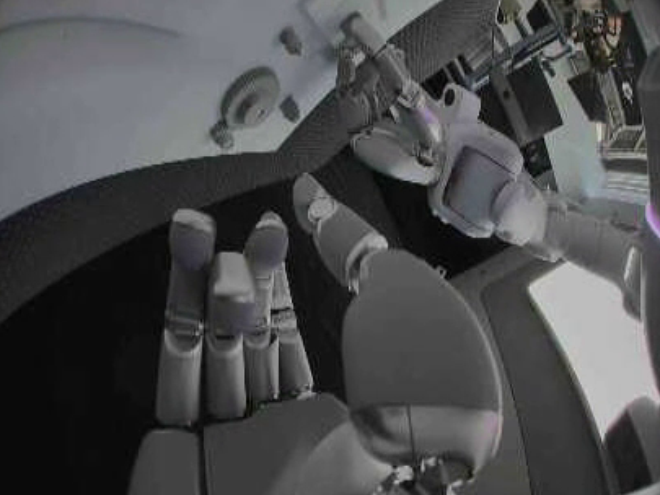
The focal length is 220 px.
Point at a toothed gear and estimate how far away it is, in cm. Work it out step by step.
Pixel: (251, 98)
Endpoints: (226, 124), (275, 75)
Size in the image = sqrt((275 - 226)^2 + (124 - 75)^2) = 69 px
Real size: about 5.7 cm
Distance from the camera = focal length * real size / size in the image = 220 * 5.7 / 69 = 18.2 cm
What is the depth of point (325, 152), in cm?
62.4
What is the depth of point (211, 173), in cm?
27.3
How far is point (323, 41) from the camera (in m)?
0.17
